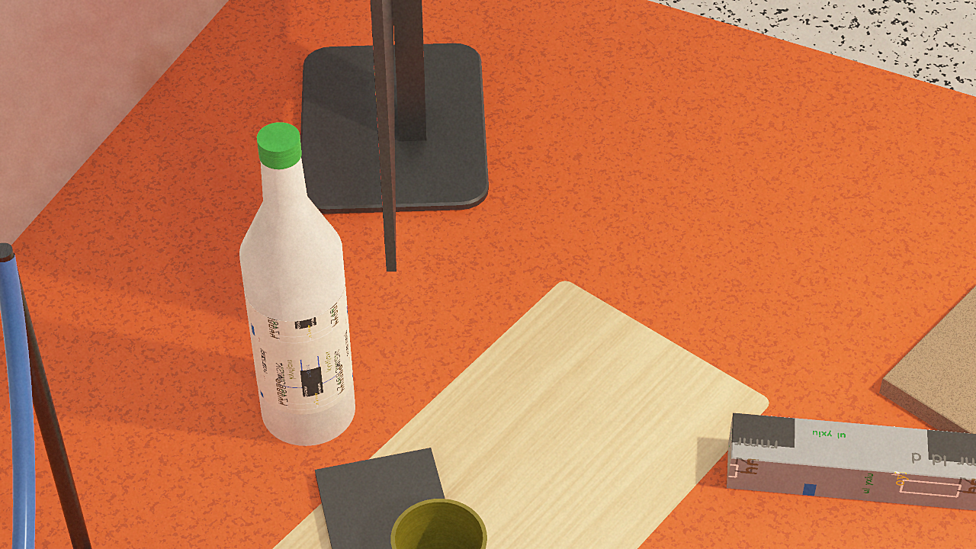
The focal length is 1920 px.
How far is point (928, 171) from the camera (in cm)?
174.5
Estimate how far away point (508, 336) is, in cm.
161.2
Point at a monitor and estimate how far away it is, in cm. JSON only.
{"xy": [422, 121], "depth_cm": 174.2}
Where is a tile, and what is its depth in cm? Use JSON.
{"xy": [374, 496], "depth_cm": 149.0}
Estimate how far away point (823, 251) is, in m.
1.678
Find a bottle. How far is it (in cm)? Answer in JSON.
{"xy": [296, 302], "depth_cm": 140.9}
